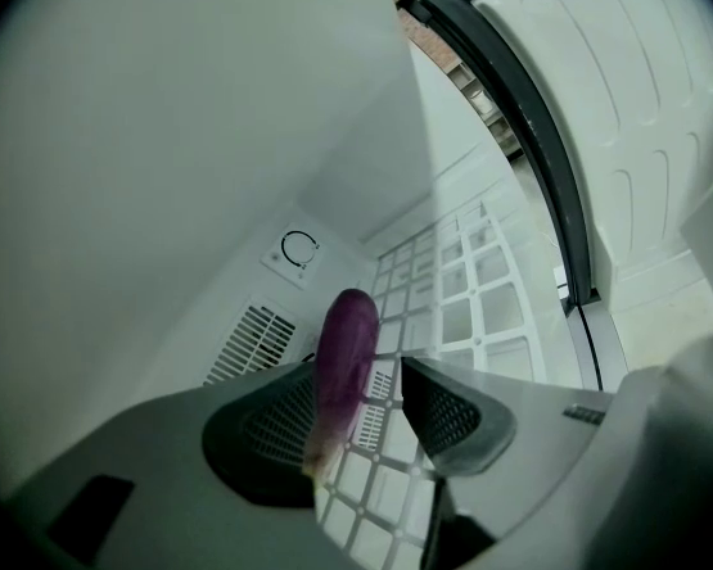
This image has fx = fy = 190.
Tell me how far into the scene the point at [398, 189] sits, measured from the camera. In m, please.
Its depth is about 0.17 meters.
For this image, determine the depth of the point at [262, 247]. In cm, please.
Around 17 centimeters.
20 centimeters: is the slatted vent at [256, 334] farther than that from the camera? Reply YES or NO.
NO
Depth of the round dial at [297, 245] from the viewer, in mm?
Depth: 193 millimeters.
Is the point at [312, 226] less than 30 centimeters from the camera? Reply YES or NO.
YES
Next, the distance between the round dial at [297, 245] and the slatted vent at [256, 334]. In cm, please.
About 10 centimeters.
